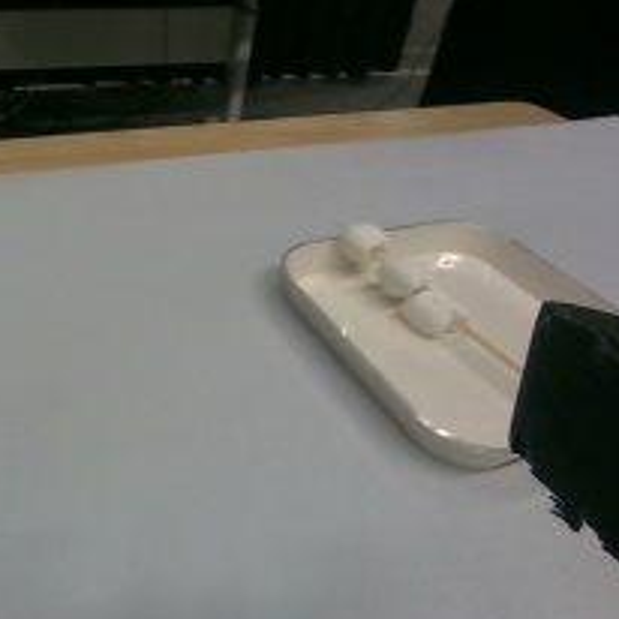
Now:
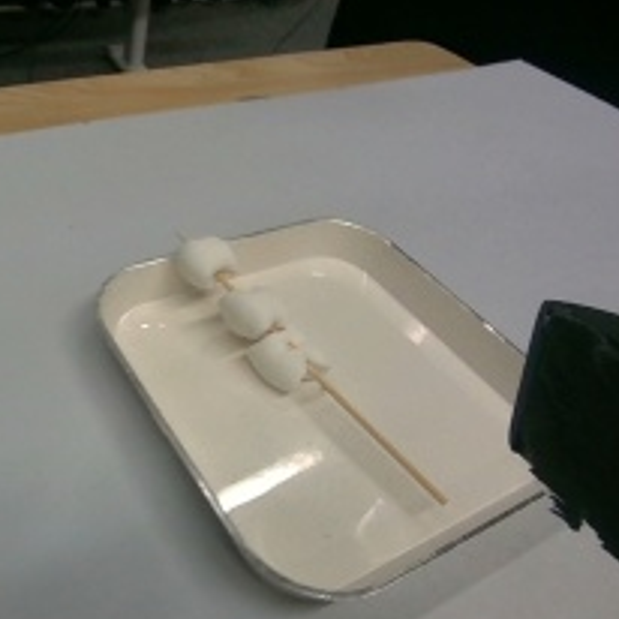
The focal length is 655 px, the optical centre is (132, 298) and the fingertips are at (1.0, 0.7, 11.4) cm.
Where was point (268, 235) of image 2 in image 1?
[407, 231]
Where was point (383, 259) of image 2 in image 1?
[504, 252]
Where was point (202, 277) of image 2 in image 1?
[362, 252]
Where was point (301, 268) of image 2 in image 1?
[433, 260]
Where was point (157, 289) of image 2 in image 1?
[322, 264]
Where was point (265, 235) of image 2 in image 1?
[405, 231]
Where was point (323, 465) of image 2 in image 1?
[468, 386]
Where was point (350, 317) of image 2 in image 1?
[479, 292]
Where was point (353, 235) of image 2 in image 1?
[477, 234]
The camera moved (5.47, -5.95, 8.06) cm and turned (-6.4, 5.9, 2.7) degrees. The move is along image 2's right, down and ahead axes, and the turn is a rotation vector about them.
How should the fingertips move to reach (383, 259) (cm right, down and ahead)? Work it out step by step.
In image 1: (504, 252)
Lens distortion: small
Without the rotation = (504, 252) rotated by (6.4, -5.9, -2.7) degrees = (420, 166)
Parallax in y = 166 − 259 = -93 px
Pixels from centre = 166 − 298 = -132 px
Depth = (focal length × move down − pixels from centre × move ahead) / parallax = (655 × (-5.95) − (-132) × 8.06) / (-93) = (-3897.25 − (-1063.92)) / (-93) = -2833.33 / (-93) = 30.5 cm
Right of the camera = (x − centre x) × depth / focal length = (383 − 132) × 30.5 / 655 = 11.7 cm
Down from the camera = (y − centre y) × depth / focal length = (259 − 298) × 30.5 / 655 = -1.8 cm
From the fingertips = (right, down, depth) − fingertips = (11.7, -1.8, 30.5) − (1.0, 0.7, 11.4) = (10.7, -2.5, 19.1) cm
Between the fingers? no
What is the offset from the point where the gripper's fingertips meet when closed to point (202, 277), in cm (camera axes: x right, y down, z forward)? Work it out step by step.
In image 1: (362, 252)
Lens distortion: small
Without the rotation = (362, 252) rotated by (6.4, -5.9, -2.7) degrees = (287, 171)
Parallax in y = 171 − 277 = -106 px
Pixels from centre = 171 − 298 = -127 px
Depth = (focal length × move down − pixels from centre × move ahead) / parallax = (655 × (-5.95) − (-127) × 8.06) / (-106) = (-3897.25 − (-1023.62)) / (-106) = -2873.63 / (-106) = 27.1 cm
Right of the camera = (x − centre x) × depth / focal length = (202 − 132) × 27.1 / 655 = 2.9 cm
Down from the camera = (y − centre y) × depth / focal length = (277 − 298) × 27.1 / 655 = -0.9 cm
From the fingertips = (right, down, depth) − fingertips = (2.9, -0.9, 27.1) − (1.0, 0.7, 11.4) = (1.9, -1.6, 15.7) cm
Between the fingers? no
